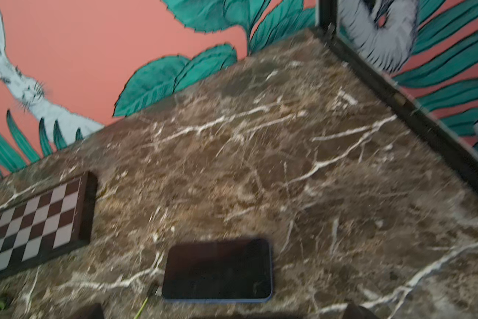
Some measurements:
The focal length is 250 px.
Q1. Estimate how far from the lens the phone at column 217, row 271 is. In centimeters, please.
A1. Approximately 31.6 centimeters

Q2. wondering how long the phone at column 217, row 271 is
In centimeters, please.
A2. Approximately 14.5 centimeters

